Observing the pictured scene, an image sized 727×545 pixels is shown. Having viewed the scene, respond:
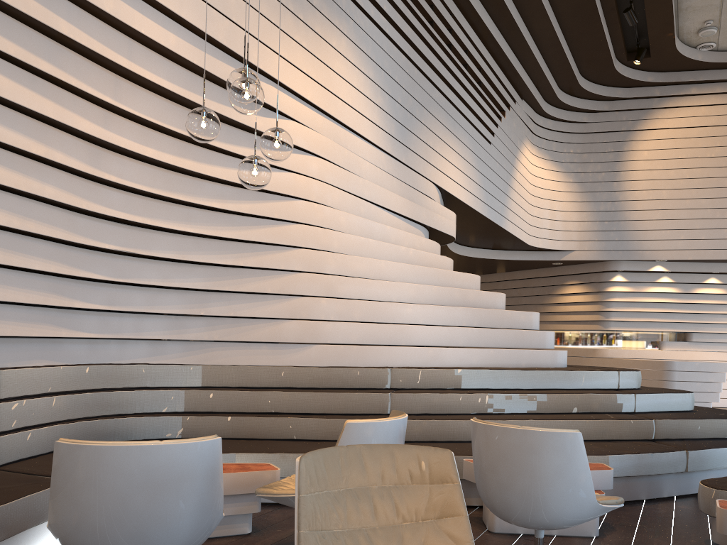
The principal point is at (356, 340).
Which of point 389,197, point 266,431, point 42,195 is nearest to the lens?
point 42,195

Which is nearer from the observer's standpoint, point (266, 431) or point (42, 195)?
point (42, 195)

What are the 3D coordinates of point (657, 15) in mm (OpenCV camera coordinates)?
(4369, -4711, 9091)

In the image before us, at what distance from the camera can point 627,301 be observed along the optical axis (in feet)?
38.7

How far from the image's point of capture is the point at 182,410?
4.49 meters

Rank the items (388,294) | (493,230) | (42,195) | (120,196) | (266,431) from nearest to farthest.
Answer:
(42,195)
(120,196)
(266,431)
(388,294)
(493,230)

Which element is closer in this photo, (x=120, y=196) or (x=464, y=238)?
(x=120, y=196)

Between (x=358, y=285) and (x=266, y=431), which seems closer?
(x=266, y=431)

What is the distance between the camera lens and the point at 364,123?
5432 millimetres

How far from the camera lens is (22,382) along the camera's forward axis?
11.6 ft

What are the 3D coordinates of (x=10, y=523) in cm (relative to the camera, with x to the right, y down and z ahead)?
(-151, 80, 274)

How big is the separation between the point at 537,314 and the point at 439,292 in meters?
1.14

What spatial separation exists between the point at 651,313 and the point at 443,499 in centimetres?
1129

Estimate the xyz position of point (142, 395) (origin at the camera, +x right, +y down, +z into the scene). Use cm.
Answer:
(-149, 39, 436)

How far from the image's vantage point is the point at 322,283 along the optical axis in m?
4.81

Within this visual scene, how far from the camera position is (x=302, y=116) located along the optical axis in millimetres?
4624

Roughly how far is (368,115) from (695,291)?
8817mm

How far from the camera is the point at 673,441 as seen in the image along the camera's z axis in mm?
5053

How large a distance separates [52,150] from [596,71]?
9.93 meters

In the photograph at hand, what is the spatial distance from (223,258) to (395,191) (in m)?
2.25

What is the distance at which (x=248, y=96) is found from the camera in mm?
2895

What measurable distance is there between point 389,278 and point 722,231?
839 cm

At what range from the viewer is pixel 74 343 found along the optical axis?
401 cm
